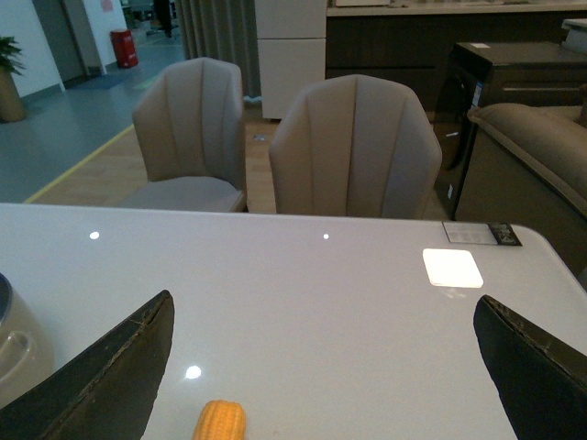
Judging from the image, how far is the corn seen at (220, 422) from the surface at (391, 292)? Don't guess: give skip if it isn't shown. 347mm
Find a pot. Give the pixel, then the depth in mm. Don't guess: give skip if it isn't shown. (14, 357), 377mm
How much is the distance from the surface at (343, 357) to the surface at (232, 378)? 152mm
If you measured from the camera, would the surface at (304, 277) or the surface at (208, 416) be closer? the surface at (208, 416)
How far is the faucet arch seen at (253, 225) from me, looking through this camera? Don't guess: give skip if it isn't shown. skip
